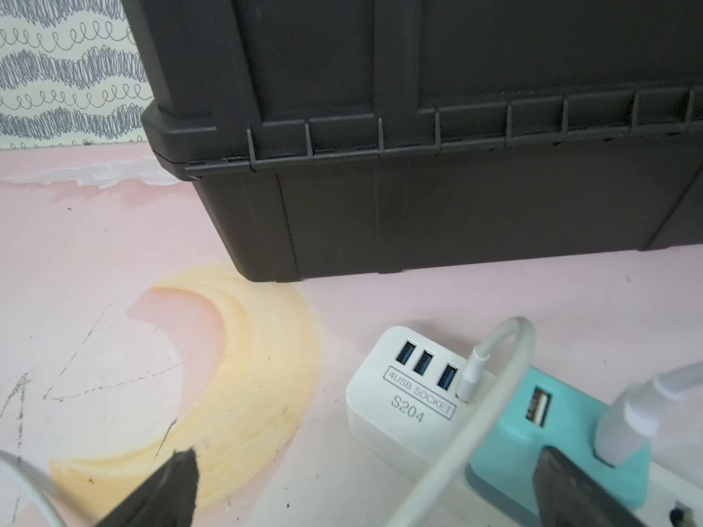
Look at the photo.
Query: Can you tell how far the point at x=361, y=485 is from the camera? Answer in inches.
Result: about 6 in
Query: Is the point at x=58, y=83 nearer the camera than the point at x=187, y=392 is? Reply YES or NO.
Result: NO
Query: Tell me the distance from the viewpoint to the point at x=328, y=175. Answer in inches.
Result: about 7 in
